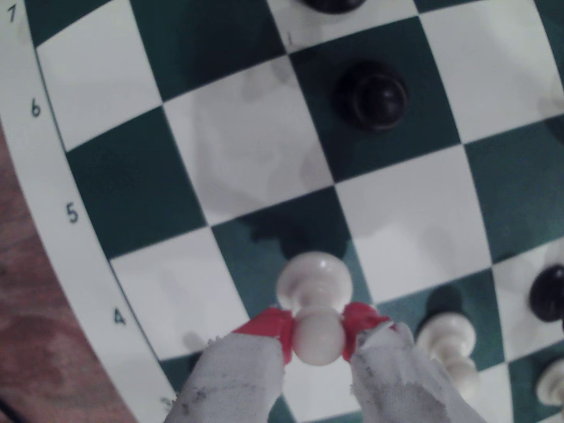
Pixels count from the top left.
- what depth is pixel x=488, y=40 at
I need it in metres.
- 0.116 metres
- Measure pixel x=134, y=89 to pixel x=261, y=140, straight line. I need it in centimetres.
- 4.0 centimetres
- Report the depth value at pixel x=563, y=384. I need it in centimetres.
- 13.0 centimetres
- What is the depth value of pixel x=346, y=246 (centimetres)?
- 13.6 centimetres
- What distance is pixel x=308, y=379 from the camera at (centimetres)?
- 14.9 centimetres
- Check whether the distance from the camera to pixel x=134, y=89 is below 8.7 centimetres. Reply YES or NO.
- NO
